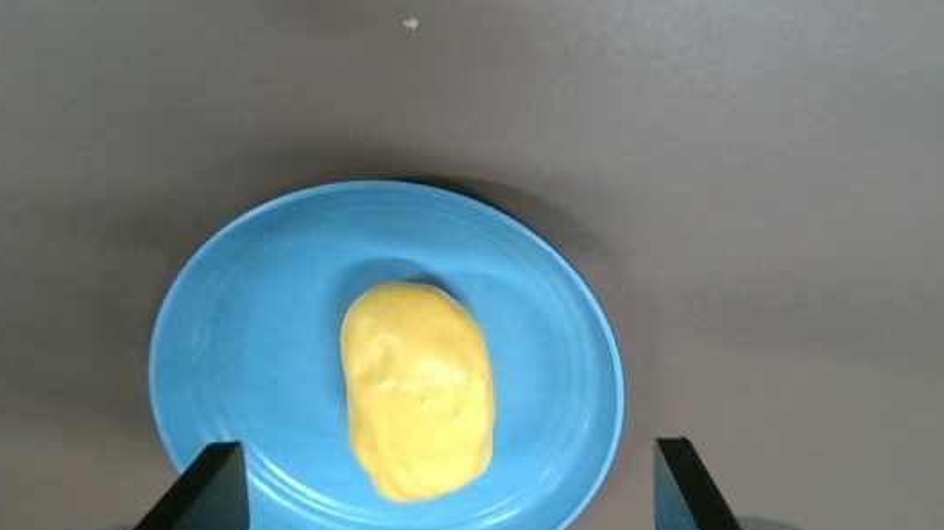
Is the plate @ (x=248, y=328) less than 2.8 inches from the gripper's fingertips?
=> no
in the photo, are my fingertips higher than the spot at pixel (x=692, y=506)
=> yes
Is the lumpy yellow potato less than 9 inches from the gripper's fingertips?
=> yes
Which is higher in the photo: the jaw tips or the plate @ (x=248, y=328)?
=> the plate @ (x=248, y=328)
